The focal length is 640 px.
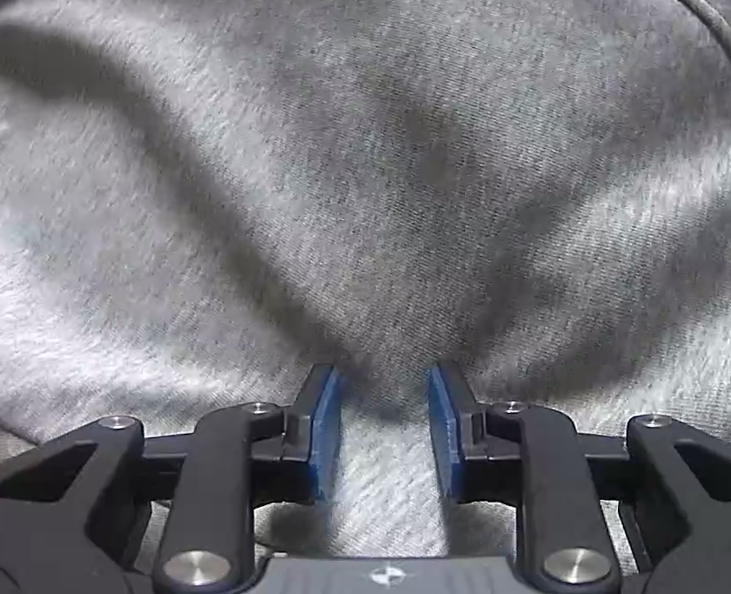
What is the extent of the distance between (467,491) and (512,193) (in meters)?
0.087

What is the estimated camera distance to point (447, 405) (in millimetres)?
116

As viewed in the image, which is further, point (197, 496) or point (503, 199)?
point (503, 199)

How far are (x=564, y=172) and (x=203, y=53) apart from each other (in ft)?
0.403

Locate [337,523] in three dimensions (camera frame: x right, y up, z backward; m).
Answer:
(-0.006, -0.050, -0.138)

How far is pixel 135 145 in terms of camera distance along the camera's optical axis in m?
0.197

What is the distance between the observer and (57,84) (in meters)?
0.214

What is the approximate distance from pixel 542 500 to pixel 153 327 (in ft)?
0.434

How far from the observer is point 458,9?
0.575 feet

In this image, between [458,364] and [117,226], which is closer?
[458,364]

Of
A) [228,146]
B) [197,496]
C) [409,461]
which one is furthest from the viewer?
[228,146]

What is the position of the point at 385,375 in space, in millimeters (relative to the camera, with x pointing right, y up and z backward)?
(5, -20, -161)

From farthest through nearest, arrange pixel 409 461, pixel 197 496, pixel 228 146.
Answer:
pixel 228 146 > pixel 409 461 > pixel 197 496

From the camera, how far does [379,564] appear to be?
2.50 inches

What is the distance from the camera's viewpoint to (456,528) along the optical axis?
12.9cm

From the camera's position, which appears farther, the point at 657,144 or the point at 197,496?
the point at 657,144

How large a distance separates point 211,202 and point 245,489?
119 millimetres

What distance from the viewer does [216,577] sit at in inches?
2.37

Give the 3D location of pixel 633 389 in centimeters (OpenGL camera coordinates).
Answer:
(6.2, -2.3, -14.2)

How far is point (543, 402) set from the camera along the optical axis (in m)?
0.150

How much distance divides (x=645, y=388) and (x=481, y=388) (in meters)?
0.039

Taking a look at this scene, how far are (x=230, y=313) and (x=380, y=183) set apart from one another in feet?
0.177

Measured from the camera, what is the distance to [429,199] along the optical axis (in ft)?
0.552
